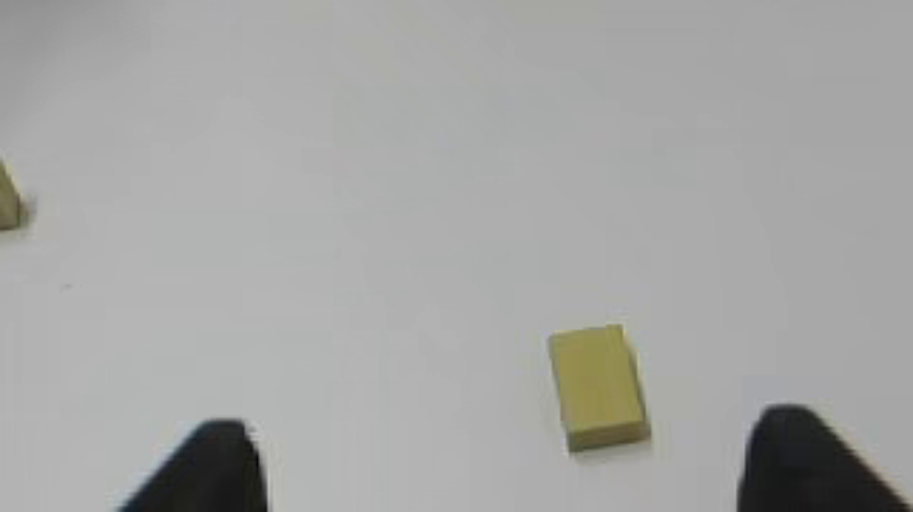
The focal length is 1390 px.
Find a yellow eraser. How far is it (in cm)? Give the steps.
Position in the image: (593, 362)
Endpoints: (589, 331), (610, 446)
Size in the image = sqrt((610 - 589)^2 + (446 - 331)^2) = 117 px
Actual size: about 3.2 cm
Distance = focal length * actual size / size in the image = 1390 * 3.2 / 117 = 38.0 cm
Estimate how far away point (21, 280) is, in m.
0.417
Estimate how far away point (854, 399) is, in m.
0.377
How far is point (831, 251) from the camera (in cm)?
40.8
